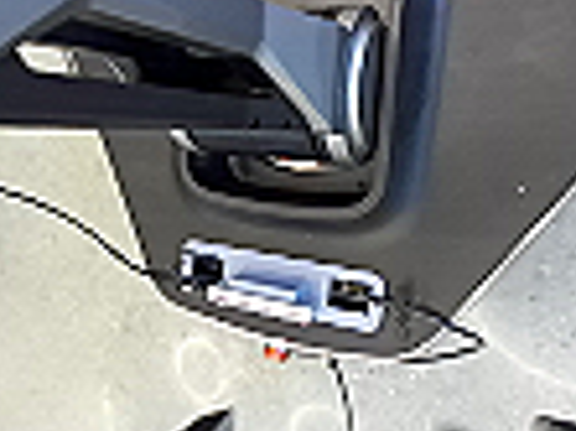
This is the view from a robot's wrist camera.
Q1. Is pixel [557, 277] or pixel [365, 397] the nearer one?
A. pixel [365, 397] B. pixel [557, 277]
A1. B

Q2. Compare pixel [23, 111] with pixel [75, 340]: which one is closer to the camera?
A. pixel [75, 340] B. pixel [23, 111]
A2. B

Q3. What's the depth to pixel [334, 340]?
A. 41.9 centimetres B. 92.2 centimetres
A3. A

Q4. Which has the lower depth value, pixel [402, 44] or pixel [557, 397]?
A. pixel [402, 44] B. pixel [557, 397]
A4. A

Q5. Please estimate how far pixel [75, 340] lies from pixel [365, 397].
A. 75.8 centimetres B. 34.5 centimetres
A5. A

